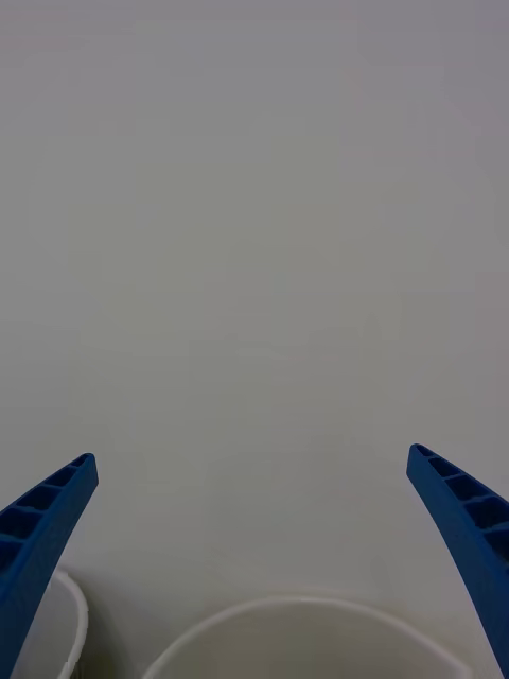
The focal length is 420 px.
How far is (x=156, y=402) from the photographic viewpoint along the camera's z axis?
0.30 metres

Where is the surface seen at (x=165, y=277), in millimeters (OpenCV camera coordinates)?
(-60, -43, 285)

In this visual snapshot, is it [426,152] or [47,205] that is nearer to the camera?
[426,152]

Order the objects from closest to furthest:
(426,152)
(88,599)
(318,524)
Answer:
(426,152) → (318,524) → (88,599)

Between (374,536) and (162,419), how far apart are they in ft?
0.55

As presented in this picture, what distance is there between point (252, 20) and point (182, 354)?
0.722 ft

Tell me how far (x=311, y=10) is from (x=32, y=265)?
252 mm

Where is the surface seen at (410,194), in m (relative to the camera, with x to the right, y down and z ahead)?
(0.098, -0.090, 0.256)

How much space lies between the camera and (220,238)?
0.28 metres

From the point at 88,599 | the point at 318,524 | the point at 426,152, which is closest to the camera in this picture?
the point at 426,152

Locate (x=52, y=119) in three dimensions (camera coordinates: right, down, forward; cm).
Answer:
(-13.9, -15.3, 28.5)

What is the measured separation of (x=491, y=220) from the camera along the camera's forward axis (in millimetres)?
253

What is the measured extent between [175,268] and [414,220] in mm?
157

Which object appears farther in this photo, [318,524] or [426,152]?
[318,524]

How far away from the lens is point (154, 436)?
0.30 m

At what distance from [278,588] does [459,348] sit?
21.3 centimetres

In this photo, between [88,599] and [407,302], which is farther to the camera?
[88,599]

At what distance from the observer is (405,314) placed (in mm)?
262

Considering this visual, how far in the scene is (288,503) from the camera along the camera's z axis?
0.955ft

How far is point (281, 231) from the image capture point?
26.9 centimetres

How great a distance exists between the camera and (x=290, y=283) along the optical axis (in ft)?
0.89

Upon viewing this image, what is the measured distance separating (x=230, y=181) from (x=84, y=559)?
310 mm

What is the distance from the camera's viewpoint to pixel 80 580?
33.3 cm
